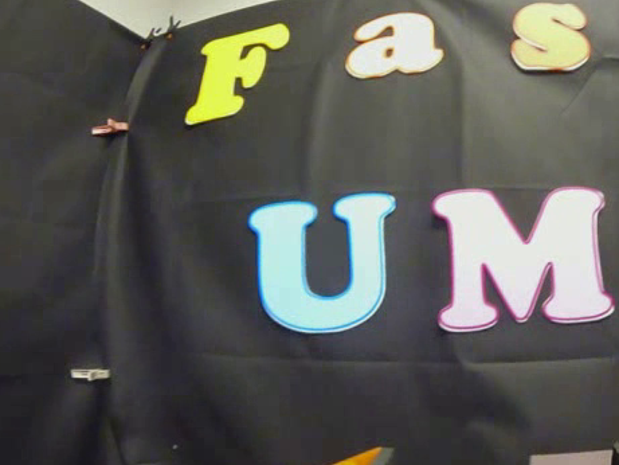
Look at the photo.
1. How far back from the lens is the point at (204, 174)?
Options: 64 centimetres | 36 centimetres | 115 centimetres
115 centimetres
2. The point at (438, 172) to the point at (392, 93), how far?
Options: 49 centimetres | 8 centimetres | 15 centimetres | 27 centimetres
27 centimetres
3. Please report the distance between the lens and the point at (172, 366).
Options: 51 centimetres | 106 centimetres | 222 centimetres
106 centimetres
4. In three-dimensional space, how far apart are the point at (251, 281) and the point at (172, 366)?
Options: 20 centimetres | 34 centimetres | 7 centimetres | 12 centimetres
34 centimetres
5. How far away from the viewer does the point at (392, 93) sit?
Options: 101 centimetres | 155 centimetres
101 centimetres
6. Can you tell how far the point at (251, 281) is from the camera?
Options: 68 centimetres | 103 centimetres | 30 centimetres | 45 centimetres
103 centimetres
7. Let me know the depth of the point at (578, 179).
Options: 80 centimetres | 54 centimetres | 119 centimetres | 37 centimetres
80 centimetres
8. Calculate the distance from the point at (204, 174) to the point at (433, 360).
Options: 282 centimetres | 120 centimetres | 184 centimetres | 78 centimetres
78 centimetres
